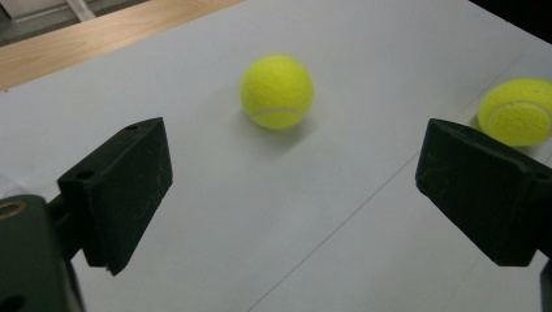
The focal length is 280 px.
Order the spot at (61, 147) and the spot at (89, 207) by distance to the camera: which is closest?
the spot at (89, 207)
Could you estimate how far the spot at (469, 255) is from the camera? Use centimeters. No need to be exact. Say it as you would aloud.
twenty-three centimetres
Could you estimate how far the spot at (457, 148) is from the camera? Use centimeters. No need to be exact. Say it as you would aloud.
eight centimetres
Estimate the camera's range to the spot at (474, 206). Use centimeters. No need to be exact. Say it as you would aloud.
eight centimetres
